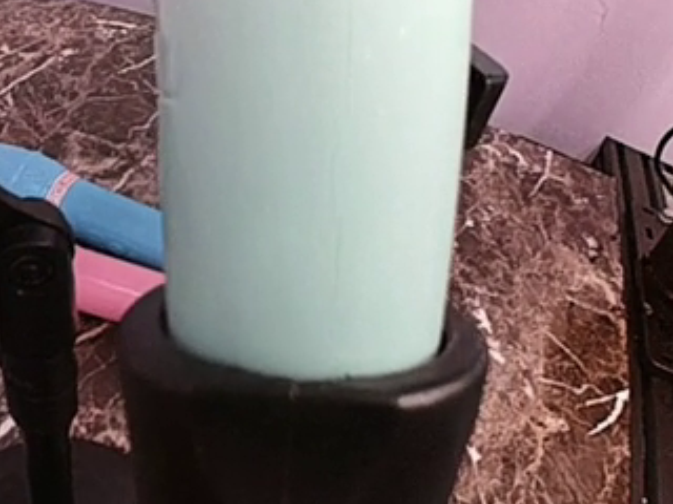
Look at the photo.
lens-to-surface at (129, 32) distance: 62cm
the surface at (177, 177)/the surface at (38, 72) closer to camera: the surface at (177, 177)
more remote of the surface at (570, 492) and the surface at (306, 196): the surface at (570, 492)
the surface at (301, 223) depth: 6cm
sensor-to-surface at (85, 116) distance: 51cm
